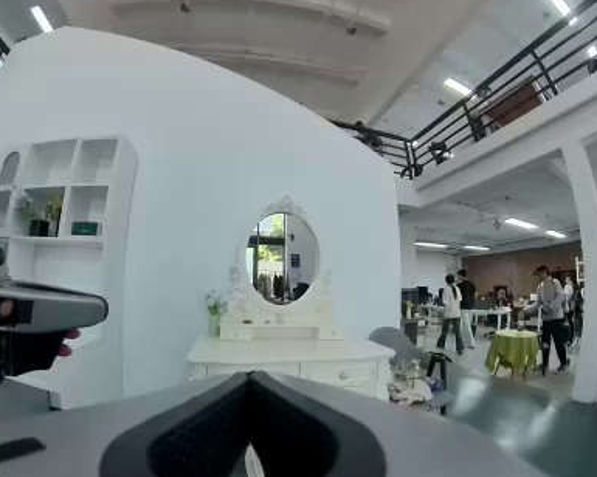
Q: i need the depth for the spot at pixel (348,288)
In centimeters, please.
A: 150.1 centimeters
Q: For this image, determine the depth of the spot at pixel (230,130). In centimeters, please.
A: 146.7 centimeters
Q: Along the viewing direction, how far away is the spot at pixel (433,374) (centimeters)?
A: 131.3 centimeters
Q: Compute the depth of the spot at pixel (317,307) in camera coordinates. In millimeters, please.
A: 1408 millimeters
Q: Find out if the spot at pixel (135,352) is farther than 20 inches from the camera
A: yes
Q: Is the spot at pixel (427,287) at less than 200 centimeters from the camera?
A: no
